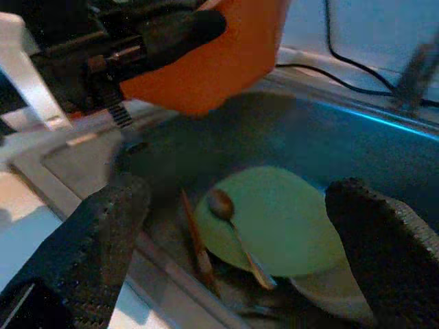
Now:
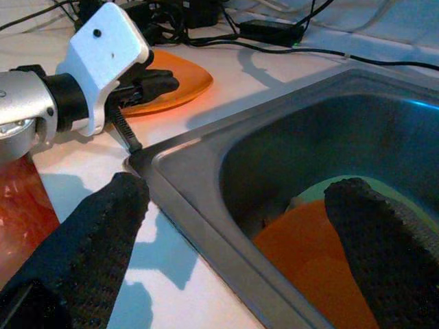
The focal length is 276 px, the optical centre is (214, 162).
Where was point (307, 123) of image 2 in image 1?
[207, 118]
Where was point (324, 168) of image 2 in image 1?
[230, 160]
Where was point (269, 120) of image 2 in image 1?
[167, 116]
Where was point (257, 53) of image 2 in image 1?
hidden
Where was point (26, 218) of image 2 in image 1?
out of view
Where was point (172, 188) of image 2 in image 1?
[57, 181]
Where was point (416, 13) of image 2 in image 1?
[295, 23]
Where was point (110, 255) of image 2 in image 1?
on the gripper
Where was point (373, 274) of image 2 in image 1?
on the gripper
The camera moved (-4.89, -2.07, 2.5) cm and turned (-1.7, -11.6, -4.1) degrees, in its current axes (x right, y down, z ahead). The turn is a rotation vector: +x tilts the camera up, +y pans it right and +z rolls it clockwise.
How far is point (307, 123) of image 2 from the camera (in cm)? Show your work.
Same point in image 1: (207, 118)
Lens distortion: small
With the camera's turn undone = (207, 118) rotated by (1.7, 11.6, 4.1) degrees = (267, 110)
Disparity in x = 267 - 307 = -40 px
Pixels from centre = 267 - 214 = 53 px
Depth = (focal length * move right - pixels from centre * move ahead) / disparity = (276 * (-4.89) - 53 * 2.5) / (-40) = (-1349.64 - 132.5) / (-40) = -1482.14 / (-40) = 37.1 cm
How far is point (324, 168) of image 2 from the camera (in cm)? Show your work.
Same point in image 1: (230, 160)
Lens distortion: small
With the camera's turn undone = (230, 160) rotated by (1.7, 11.6, 4.1) degrees = (288, 155)
Disparity in x = 288 - 324 = -36 px
Pixels from centre = 288 - 214 = 74 px
Depth = (focal length * move right - pixels from centre * move ahead) / disparity = (276 * (-4.89) - 74 * 2.5) / (-36) = (-1349.64 - 185) / (-36) = -1534.64 / (-36) = 42.6 cm
